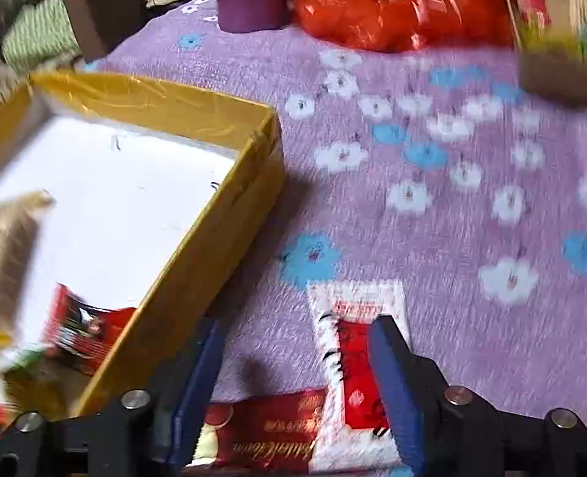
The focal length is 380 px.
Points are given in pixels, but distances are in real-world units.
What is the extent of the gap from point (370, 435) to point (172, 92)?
0.179 meters

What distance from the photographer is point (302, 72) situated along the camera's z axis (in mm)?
232

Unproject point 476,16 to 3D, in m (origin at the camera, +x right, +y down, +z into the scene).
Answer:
(0.130, -0.156, 0.209)

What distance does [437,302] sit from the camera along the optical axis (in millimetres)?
139

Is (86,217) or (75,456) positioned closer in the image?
(75,456)

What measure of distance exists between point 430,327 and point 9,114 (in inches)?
12.23

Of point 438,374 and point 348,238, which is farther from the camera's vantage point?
point 348,238

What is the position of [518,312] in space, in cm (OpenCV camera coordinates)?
(9.1, 3.0, 13.0)

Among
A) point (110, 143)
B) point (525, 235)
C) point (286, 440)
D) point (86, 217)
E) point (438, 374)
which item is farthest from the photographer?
point (110, 143)

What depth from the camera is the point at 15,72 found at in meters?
1.416

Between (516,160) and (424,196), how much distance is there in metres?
0.059

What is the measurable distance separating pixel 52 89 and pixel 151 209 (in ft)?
0.489

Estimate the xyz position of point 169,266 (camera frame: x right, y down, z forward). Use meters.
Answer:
(-0.040, 0.009, 0.115)

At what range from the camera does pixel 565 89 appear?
6.78 inches

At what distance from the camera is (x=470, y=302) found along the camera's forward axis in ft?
0.447

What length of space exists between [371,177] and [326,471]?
131 millimetres

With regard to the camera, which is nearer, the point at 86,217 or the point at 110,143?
the point at 86,217

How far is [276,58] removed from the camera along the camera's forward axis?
0.809 ft

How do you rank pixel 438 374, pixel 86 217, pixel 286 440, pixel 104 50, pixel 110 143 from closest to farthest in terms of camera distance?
pixel 438 374 → pixel 286 440 → pixel 86 217 → pixel 110 143 → pixel 104 50

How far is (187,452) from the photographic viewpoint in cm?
6.7

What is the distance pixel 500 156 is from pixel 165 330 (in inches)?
6.95

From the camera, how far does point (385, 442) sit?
0.104 m

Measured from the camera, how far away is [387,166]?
0.179 metres
